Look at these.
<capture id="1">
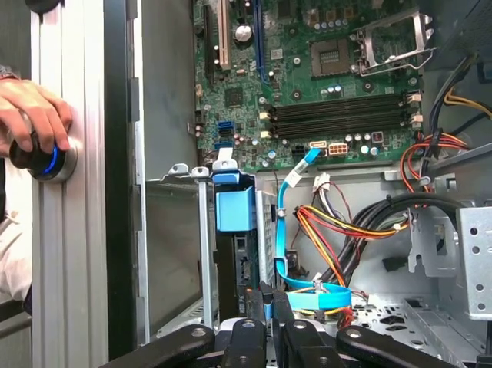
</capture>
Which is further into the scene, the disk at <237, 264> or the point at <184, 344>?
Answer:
The disk at <237, 264>
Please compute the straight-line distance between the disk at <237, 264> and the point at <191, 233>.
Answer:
Approx. 14.8 centimeters
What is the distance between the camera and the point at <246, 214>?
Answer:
Approx. 20.0 centimeters
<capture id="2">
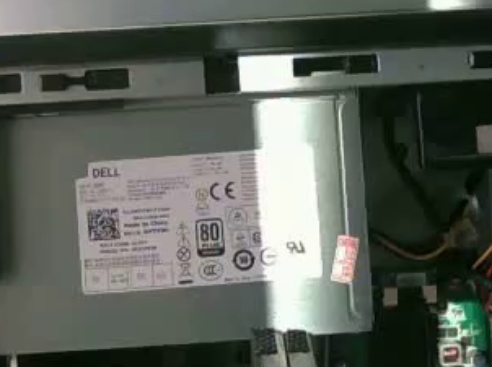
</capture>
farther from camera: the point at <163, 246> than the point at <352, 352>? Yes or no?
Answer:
No
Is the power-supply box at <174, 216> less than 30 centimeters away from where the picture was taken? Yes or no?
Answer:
Yes
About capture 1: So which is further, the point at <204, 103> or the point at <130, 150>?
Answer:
The point at <204, 103>
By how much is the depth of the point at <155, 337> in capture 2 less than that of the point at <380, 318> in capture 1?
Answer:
6.6 centimeters
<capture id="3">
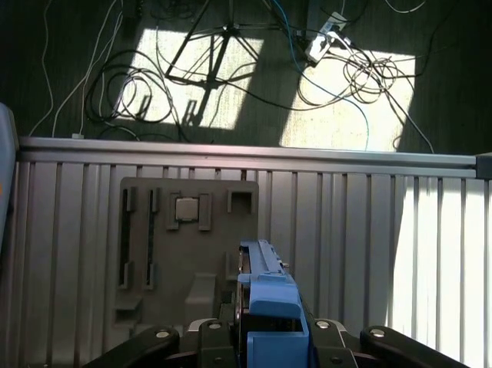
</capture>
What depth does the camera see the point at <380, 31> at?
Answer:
Approx. 137.3 centimeters
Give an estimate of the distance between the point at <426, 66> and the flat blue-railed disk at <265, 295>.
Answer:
Approx. 162.8 centimeters
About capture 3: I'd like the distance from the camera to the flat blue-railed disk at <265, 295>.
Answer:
Approx. 11.0 centimeters
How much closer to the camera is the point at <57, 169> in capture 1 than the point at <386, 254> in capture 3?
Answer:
7.3 centimeters
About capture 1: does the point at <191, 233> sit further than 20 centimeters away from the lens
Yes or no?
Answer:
Yes
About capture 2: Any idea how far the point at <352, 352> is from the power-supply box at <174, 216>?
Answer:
Approx. 18.3 centimeters
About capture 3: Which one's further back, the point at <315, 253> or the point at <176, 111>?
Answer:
The point at <176, 111>
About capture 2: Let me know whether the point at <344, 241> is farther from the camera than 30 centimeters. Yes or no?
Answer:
No
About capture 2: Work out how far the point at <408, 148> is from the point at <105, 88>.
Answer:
Approx. 21.3 centimeters
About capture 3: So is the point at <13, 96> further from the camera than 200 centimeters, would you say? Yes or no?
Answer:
No
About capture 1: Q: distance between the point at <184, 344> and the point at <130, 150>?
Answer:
Approx. 14.6 centimeters
